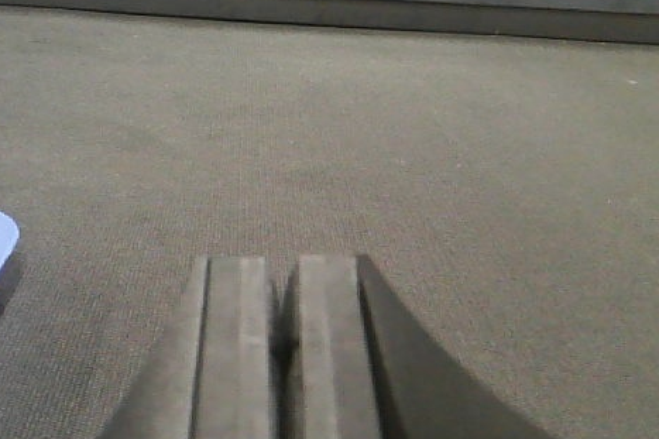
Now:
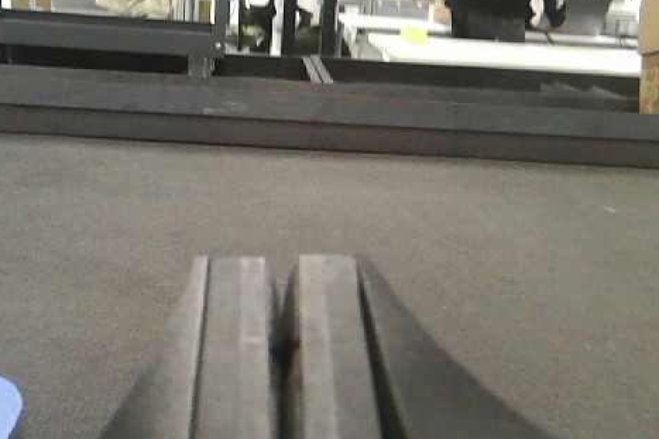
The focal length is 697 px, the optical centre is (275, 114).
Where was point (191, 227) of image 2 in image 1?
[195, 92]
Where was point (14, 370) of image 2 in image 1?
[12, 211]
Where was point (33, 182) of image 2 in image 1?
[30, 50]
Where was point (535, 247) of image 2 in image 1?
[553, 114]
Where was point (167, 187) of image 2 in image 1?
[170, 56]
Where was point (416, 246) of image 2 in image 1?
[430, 112]
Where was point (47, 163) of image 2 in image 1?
[45, 33]
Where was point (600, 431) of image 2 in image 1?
[622, 274]
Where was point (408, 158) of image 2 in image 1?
[421, 35]
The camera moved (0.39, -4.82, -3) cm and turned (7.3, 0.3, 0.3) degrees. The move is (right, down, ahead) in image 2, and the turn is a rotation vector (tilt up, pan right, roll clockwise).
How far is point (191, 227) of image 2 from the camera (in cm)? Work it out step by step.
Match in image 1: (195, 92)
Lens distortion: small
Without the rotation = (195, 92) rotated by (-7.3, -0.3, -0.3) degrees = (191, 181)
Disparity in y = 181 - 227 = -46 px
Pixels from centre = 181 - 114 = 67 px
Depth = (focal length * move down - pixels from centre * move ahead) / disparity = (697 * (-4.82) - 67 * (-3)) / (-46) = (-3359.54 - (-201)) / (-46) = -3158.54 / (-46) = 68.7 cm
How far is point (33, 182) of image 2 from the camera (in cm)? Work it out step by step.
Match in image 1: (30, 50)
Lens distortion: small
Without the rotation = (30, 50) rotated by (-7.3, -0.3, -0.3) degrees = (27, 140)
Disparity in y = 140 - 182 = -42 px
Pixels from centre = 140 - 114 = 26 px
Depth = (focal length * move down - pixels from centre * move ahead) / disparity = (697 * (-4.82) - 26 * (-3)) / (-42) = (-3359.54 - (-78)) / (-42) = -3281.54 / (-42) = 78.1 cm
